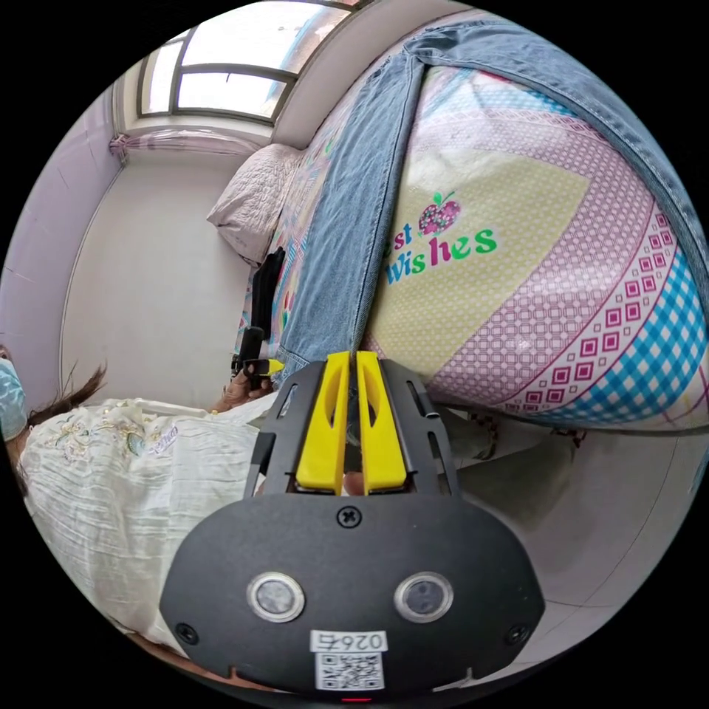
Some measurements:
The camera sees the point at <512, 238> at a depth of 8.1 centimeters.
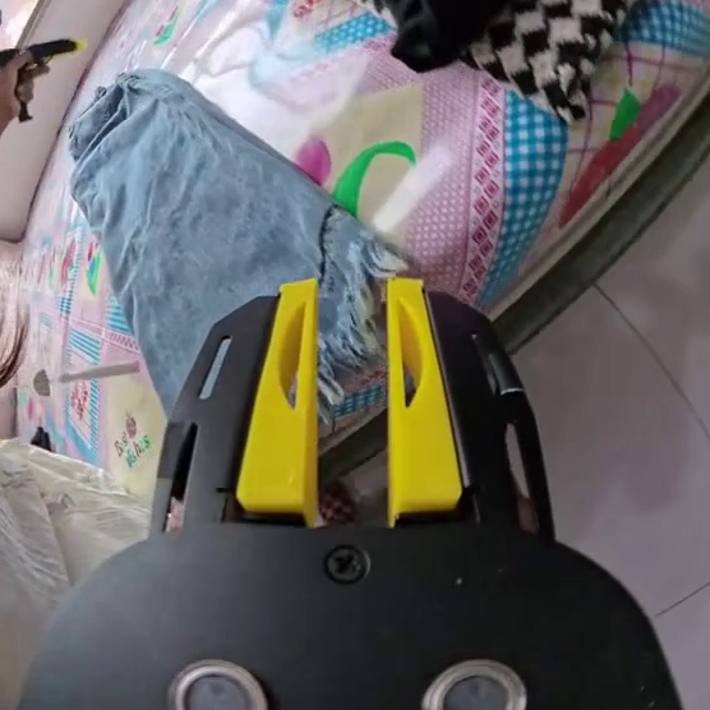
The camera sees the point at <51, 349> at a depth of 73.7 centimeters.
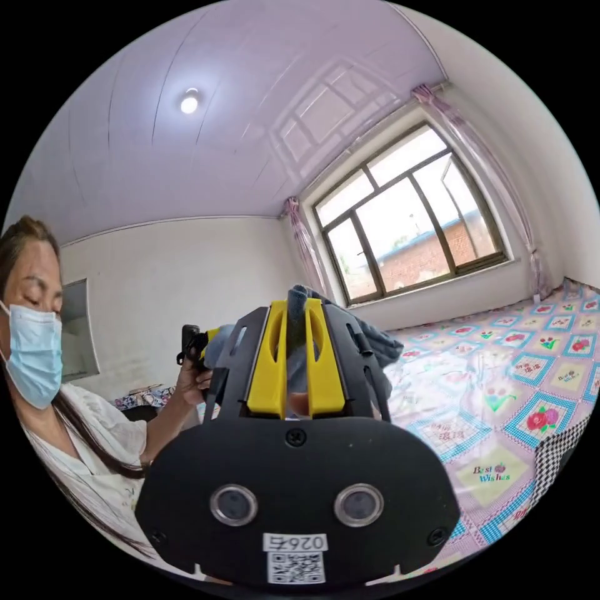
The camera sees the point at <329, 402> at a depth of 6.1 centimeters.
